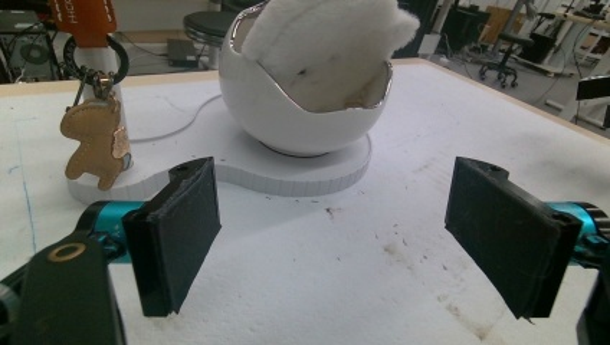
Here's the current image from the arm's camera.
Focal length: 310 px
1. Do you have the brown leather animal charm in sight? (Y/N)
Y.
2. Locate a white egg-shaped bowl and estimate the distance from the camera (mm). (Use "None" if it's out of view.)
(x=301, y=108), 204mm
